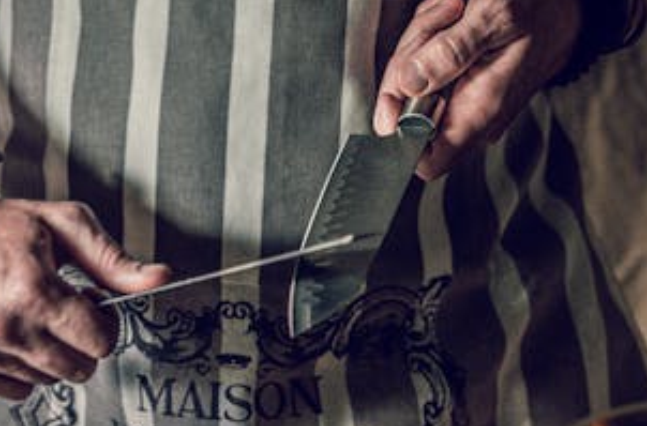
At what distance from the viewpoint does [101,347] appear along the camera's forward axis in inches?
50.4

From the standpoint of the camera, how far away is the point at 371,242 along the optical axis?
1.34 m

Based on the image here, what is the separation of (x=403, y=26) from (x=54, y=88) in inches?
11.6

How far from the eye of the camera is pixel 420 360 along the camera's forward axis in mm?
1538

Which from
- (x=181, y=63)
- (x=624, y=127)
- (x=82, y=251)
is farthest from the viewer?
(x=624, y=127)

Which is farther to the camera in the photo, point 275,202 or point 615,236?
point 615,236

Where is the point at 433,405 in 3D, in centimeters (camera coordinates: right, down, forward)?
(9, 16, 154)

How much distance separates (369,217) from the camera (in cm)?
135

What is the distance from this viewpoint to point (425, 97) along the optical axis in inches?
54.8

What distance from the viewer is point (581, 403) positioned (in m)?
1.63

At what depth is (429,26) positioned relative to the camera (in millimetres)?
1442

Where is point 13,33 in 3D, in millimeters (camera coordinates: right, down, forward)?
(-262, -153, 1608)

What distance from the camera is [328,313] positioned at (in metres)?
1.40

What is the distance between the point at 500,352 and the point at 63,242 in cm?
44

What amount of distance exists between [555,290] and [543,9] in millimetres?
269

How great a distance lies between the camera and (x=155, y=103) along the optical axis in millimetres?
1532

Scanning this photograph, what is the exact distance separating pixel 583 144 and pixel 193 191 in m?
0.90

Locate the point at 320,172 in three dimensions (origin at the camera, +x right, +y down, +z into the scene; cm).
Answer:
(0, -3, 152)

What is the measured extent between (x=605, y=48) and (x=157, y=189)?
1.24 ft

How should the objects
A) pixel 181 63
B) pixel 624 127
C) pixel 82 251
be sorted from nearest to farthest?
pixel 82 251 < pixel 181 63 < pixel 624 127

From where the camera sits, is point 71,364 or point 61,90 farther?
point 61,90

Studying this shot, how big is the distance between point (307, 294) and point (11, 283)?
230mm
